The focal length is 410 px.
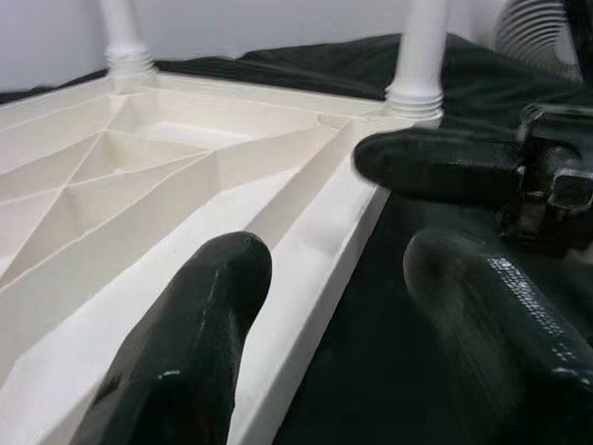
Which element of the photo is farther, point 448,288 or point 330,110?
point 330,110

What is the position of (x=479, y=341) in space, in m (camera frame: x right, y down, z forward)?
(0.031, 0.020, 0.067)

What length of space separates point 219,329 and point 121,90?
0.394 meters

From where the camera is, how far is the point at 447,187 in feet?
0.568

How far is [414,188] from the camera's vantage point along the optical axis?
0.174 meters

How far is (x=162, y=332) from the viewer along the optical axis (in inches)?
2.40

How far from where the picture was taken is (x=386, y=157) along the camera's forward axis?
0.173 metres

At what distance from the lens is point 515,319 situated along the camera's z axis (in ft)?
0.203

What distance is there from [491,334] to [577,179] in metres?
0.112

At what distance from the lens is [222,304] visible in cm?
6.8

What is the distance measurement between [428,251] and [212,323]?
0.051 metres

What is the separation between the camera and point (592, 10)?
150 mm

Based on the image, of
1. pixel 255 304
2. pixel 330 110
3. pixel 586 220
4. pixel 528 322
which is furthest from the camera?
pixel 330 110

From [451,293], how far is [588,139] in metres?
0.118

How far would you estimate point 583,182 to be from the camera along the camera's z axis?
0.471 ft

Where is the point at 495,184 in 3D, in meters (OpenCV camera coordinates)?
(0.084, -0.016, 0.168)

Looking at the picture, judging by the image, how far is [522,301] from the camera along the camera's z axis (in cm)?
6.4

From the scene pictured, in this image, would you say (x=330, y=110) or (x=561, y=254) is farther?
(x=330, y=110)

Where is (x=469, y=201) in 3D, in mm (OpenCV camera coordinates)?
(77, -9, 177)

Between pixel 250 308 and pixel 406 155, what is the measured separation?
110 millimetres

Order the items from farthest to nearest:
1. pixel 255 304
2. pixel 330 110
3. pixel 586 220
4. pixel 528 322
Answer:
pixel 330 110 → pixel 586 220 → pixel 255 304 → pixel 528 322

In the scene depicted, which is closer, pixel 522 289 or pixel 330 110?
pixel 522 289

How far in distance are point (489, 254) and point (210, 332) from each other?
0.055 metres
